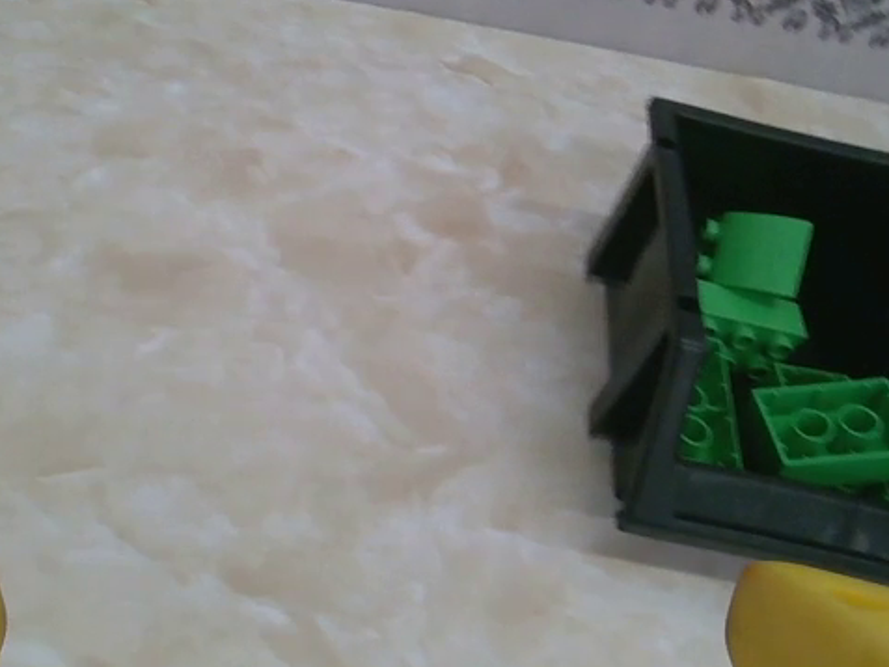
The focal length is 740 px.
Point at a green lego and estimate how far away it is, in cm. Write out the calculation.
Pixel: (837, 433)
Endpoints: (839, 383), (848, 483)
Size in the image = √((848 − 839)² + (483 − 383)²) = 100 px
Real size ≈ 3.7 cm
Depth = focal length × real size / size in the image = 740 × 3.7 / 100 = 27.4 cm
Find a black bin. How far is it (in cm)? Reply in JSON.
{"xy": [882, 299], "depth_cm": 30.2}
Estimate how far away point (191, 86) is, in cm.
40.8
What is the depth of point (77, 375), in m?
0.28
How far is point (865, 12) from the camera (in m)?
0.47
